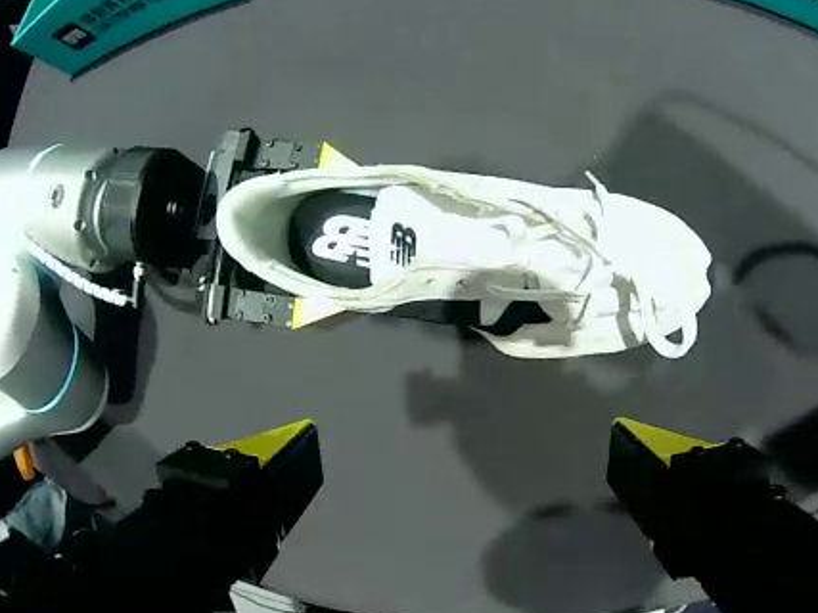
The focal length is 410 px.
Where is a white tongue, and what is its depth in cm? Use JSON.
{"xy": [420, 228], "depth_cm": 19.2}
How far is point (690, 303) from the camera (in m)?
0.222
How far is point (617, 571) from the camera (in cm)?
27.3
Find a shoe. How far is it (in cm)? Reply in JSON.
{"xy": [612, 263], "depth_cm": 20.9}
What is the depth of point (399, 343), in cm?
28.8
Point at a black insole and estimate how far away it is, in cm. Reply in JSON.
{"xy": [330, 223], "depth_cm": 24.7}
